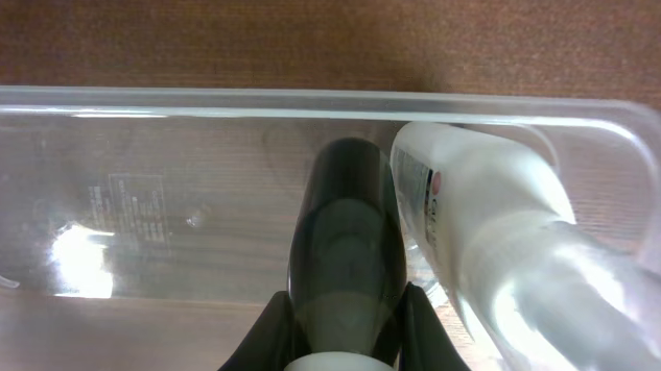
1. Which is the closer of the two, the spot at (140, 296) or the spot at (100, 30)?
the spot at (100, 30)
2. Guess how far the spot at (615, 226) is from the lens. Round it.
18 cm
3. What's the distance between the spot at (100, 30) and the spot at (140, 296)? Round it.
15 cm
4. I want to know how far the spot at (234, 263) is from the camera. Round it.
20 cm
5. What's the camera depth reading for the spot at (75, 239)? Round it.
20 cm
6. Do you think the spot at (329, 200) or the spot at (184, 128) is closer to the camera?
the spot at (329, 200)
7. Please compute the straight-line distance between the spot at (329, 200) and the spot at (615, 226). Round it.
18 cm
